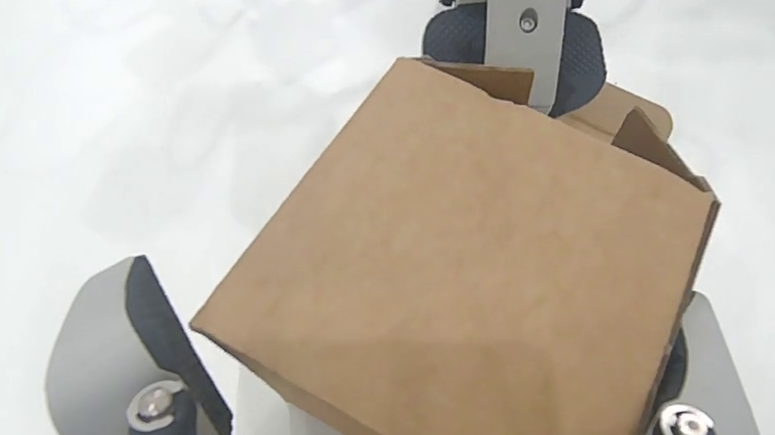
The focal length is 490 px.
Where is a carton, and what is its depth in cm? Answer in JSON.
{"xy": [464, 257], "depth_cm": 9.4}
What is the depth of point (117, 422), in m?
0.08
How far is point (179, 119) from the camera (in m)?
0.21
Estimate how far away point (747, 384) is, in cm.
17.0
